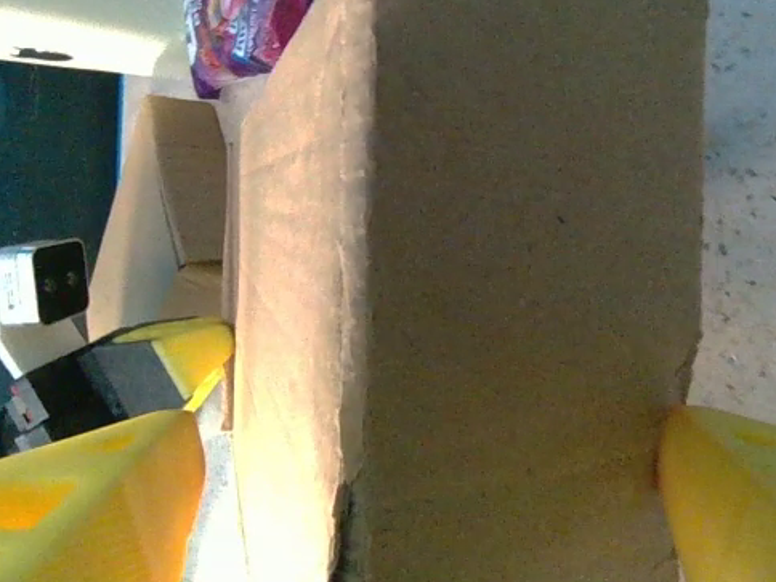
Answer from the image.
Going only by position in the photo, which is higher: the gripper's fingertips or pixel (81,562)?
The gripper's fingertips

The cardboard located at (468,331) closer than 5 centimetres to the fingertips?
Yes

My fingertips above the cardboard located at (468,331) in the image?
No

